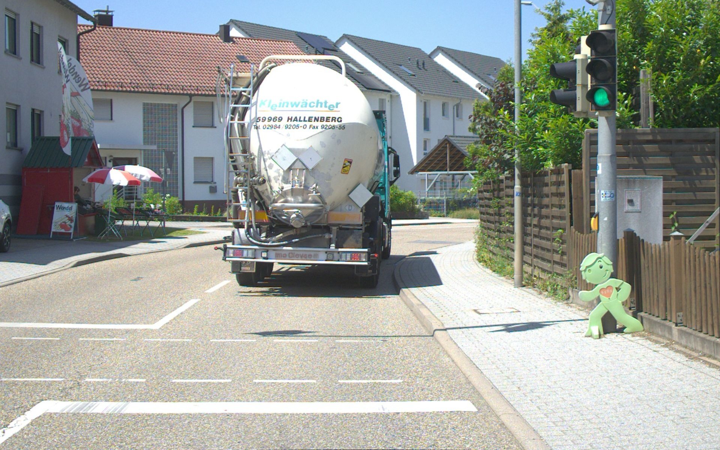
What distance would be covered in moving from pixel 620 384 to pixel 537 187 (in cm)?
1127

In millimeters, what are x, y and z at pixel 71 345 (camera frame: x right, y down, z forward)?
(-3021, 1305, 13537)

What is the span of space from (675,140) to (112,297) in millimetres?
8681

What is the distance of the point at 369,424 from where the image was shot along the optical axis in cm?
893

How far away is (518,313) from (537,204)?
543 centimetres

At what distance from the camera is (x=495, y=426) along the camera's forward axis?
892cm

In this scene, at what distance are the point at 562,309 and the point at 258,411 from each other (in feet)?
25.3

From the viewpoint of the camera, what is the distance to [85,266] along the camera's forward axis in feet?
85.8

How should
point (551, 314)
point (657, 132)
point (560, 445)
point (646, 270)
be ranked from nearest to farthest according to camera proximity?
1. point (560, 445)
2. point (646, 270)
3. point (551, 314)
4. point (657, 132)

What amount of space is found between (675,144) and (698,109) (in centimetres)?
58

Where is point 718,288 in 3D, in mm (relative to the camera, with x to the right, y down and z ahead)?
(3041, 569, 10831)

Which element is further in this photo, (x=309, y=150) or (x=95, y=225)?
(x=95, y=225)

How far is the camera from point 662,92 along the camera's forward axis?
16877 millimetres

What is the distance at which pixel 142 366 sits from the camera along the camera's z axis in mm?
11904

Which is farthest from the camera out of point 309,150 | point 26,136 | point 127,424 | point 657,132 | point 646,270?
point 26,136

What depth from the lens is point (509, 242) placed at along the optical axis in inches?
975

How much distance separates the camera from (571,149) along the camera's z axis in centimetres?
1748

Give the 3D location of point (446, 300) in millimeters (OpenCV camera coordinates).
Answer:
(1287, 1148, 18582)

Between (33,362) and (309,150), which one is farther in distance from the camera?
(309,150)

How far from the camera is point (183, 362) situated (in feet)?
39.9

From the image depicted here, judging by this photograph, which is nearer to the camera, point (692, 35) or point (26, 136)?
point (692, 35)

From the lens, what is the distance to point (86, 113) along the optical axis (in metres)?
40.8

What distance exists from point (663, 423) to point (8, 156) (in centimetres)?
3085
